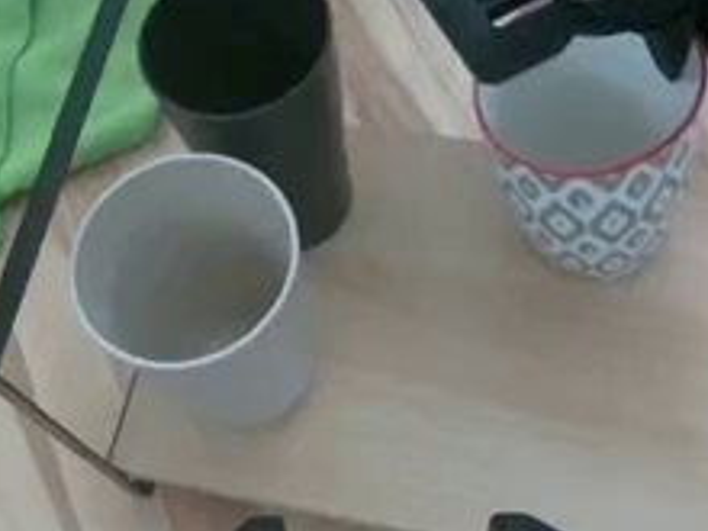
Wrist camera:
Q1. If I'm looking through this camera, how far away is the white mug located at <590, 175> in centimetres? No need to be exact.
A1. The scene depth at the white mug located at <590, 175> is 40 cm.

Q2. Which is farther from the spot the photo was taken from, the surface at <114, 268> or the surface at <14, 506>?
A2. Comparing how far the surface at <114, 268> and the surface at <14, 506> are from the camera, the farther is the surface at <14, 506>.

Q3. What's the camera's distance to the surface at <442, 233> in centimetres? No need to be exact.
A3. The camera's distance to the surface at <442, 233> comes out to 51 cm.

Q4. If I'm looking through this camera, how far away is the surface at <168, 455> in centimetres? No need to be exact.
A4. The depth of the surface at <168, 455> is 48 cm.

